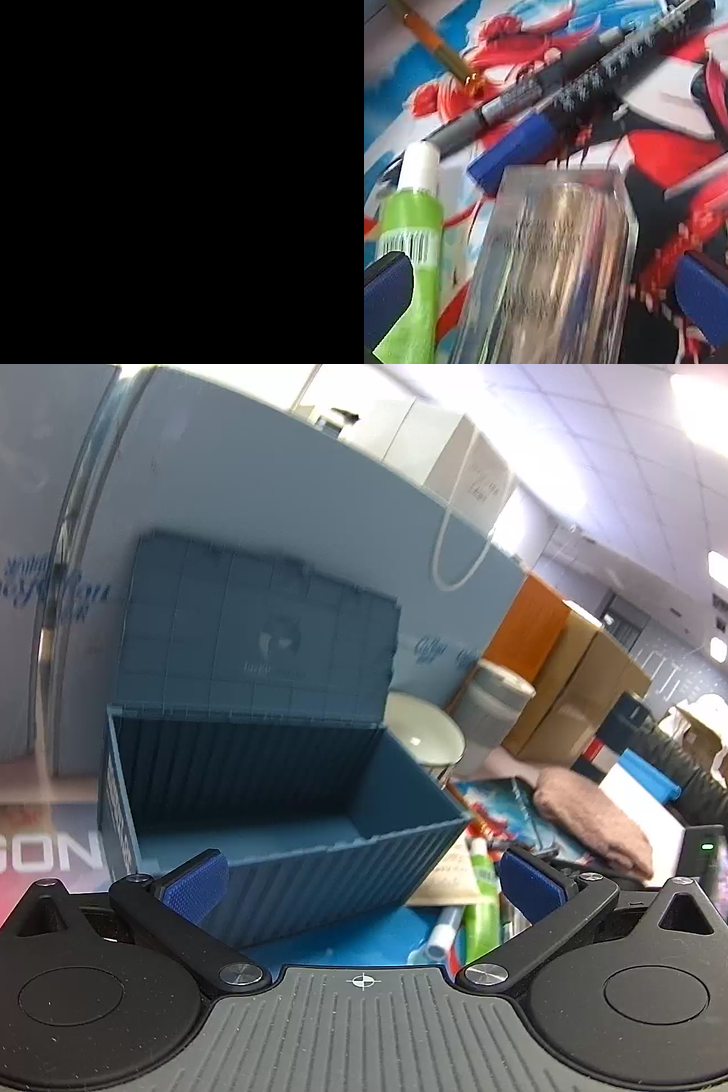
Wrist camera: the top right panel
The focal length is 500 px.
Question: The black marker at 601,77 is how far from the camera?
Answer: Around 20.6 cm

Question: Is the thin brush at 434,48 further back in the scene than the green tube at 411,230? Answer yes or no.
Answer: Yes

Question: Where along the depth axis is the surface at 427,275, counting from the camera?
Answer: Around 17.4 cm

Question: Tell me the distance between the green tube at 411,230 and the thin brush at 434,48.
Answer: Around 12.8 cm

